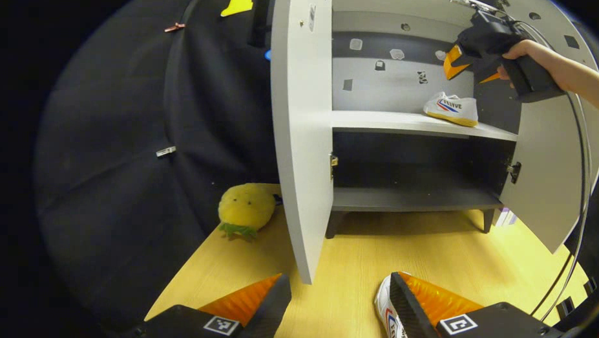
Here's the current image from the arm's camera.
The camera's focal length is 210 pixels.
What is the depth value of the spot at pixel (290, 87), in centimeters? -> 15.1 centimeters
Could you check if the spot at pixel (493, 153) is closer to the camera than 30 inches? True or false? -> true
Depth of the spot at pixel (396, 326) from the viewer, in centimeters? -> 18.7 centimeters
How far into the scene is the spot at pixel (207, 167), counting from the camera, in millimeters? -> 907 millimeters
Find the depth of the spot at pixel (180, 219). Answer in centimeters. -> 86.8 centimeters
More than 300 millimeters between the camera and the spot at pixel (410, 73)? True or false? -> true
